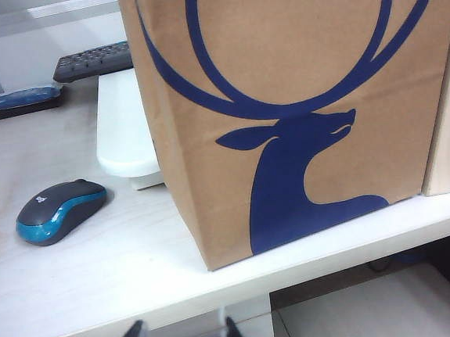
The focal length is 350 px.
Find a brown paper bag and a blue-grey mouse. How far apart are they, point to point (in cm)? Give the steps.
Brown paper bag: pixel (291, 116), depth ≈ 23.7 cm
Blue-grey mouse: pixel (60, 210), depth ≈ 34.6 cm
Gap in the image plane ≈ 21.4 cm
Depth gap = 34.6 - 23.7 = 10.9 cm
Distance = √(gap in the image plane² + depth gap²) = √(21.4² + 10.9²) = 24.0 cm
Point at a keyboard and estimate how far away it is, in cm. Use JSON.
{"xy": [92, 61], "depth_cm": 61.4}
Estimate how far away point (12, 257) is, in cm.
34.3
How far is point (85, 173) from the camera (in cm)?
45.4
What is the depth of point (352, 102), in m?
0.249
